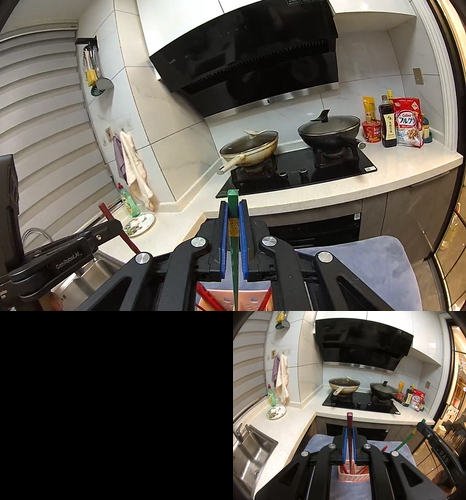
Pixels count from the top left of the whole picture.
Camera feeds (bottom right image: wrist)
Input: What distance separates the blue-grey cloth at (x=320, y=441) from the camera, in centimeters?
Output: Around 50.7 cm.
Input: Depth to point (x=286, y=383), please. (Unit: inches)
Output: About 22.9 in from the camera.
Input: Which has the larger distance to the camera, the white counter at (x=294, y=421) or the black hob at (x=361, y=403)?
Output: The black hob is the more distant one.
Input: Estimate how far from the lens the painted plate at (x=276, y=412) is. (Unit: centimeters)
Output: It's roughly 57.5 cm from the lens.
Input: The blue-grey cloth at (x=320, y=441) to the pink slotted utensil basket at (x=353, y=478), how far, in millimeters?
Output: They're about 316 mm apart.
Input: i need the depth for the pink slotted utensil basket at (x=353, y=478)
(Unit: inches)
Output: It's 10.8 in away.
